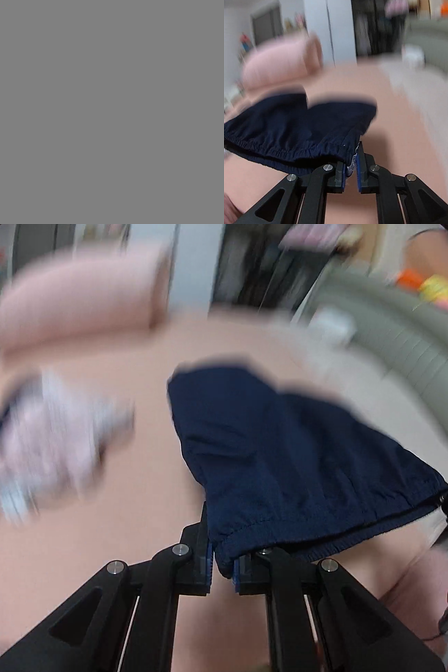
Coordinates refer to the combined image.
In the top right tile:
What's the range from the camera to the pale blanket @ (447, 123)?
The pale blanket @ (447, 123) sits about 30.5 cm away.
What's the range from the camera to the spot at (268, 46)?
The spot at (268, 46) sits about 82.6 cm away.
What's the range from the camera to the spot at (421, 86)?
The spot at (421, 86) sits about 56.2 cm away.
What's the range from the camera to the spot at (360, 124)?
The spot at (360, 124) sits about 13.4 cm away.
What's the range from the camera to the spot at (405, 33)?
The spot at (405, 33) sits about 104.2 cm away.
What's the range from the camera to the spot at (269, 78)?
The spot at (269, 78) sits about 87.0 cm away.
